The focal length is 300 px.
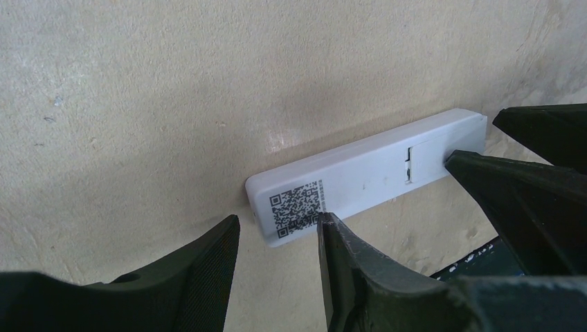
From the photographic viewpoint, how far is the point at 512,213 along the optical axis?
0.154 meters

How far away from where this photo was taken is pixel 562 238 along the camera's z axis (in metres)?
0.136

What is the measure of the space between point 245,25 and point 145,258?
12.4 centimetres

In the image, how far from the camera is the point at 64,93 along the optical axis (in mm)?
114

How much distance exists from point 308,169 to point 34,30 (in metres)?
0.119

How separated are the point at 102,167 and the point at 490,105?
24.1 centimetres

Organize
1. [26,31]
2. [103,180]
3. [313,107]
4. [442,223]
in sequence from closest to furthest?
1. [26,31]
2. [103,180]
3. [313,107]
4. [442,223]

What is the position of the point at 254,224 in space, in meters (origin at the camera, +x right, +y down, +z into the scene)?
(-0.025, 0.032, 0.169)

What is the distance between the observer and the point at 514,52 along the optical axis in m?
0.201

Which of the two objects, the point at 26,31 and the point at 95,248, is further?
the point at 95,248

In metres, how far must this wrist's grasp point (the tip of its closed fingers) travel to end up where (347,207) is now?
0.038

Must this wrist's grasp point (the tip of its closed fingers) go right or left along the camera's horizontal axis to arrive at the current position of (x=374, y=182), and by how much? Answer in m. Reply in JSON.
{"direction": "right", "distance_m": 0.050}

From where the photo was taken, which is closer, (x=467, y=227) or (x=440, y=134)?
(x=440, y=134)

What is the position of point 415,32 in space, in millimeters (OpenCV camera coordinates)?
(66, -76, 166)

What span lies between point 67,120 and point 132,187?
3.7 cm

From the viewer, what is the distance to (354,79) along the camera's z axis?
0.529 ft

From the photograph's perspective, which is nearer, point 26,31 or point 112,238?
point 26,31

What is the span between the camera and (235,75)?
13.7cm

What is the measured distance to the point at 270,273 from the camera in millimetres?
186

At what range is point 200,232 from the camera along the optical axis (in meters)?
0.157

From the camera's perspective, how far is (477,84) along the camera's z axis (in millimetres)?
199

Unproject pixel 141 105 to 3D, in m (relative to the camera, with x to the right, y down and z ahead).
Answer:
(-0.067, -0.027, 0.126)

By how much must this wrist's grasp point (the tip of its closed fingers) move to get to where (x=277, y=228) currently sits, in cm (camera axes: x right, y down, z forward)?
(-0.3, 0.6, 0.2)

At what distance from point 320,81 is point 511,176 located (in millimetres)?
105

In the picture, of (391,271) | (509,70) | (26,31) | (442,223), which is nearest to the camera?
(391,271)

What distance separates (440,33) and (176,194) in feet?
0.565

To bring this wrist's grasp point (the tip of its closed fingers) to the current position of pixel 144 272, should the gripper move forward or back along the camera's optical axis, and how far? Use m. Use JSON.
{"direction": "back", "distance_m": 0.071}
